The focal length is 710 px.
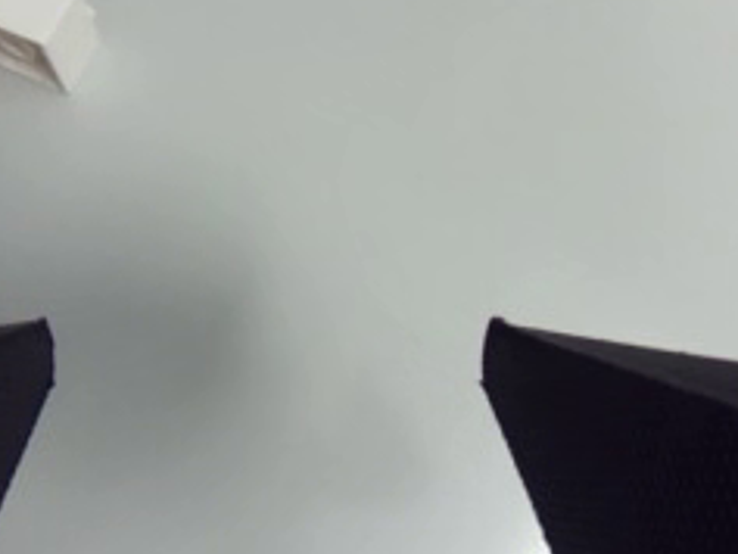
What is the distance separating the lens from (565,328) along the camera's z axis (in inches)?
7.60

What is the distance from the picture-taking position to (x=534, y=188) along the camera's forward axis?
0.652 ft

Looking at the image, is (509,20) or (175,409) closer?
(175,409)

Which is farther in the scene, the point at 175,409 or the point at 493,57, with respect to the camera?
the point at 493,57

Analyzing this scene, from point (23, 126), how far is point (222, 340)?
0.082 m

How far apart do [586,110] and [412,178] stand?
0.201 feet

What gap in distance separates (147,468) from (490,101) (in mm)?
139

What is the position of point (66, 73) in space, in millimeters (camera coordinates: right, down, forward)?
(-82, -54, 175)

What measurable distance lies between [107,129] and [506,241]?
0.114m

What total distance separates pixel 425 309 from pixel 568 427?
0.335 feet

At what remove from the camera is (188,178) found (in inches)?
7.19

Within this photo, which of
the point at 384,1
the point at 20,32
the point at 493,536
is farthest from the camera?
the point at 384,1

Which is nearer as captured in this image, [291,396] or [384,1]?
[291,396]

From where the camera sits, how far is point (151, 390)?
0.564 feet

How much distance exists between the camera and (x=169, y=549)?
16.6 cm

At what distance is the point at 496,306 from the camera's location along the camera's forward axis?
0.626 ft

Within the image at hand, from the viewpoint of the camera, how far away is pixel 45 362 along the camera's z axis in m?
0.100

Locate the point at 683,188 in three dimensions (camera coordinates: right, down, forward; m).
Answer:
(0.100, -0.024, 0.208)

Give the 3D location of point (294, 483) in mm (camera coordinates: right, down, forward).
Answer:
(-18, 53, 174)

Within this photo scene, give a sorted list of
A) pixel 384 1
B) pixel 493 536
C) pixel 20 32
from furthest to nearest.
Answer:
pixel 384 1 > pixel 493 536 > pixel 20 32

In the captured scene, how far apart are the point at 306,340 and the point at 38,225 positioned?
77mm

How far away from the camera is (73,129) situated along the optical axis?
180mm

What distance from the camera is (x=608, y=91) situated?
209mm
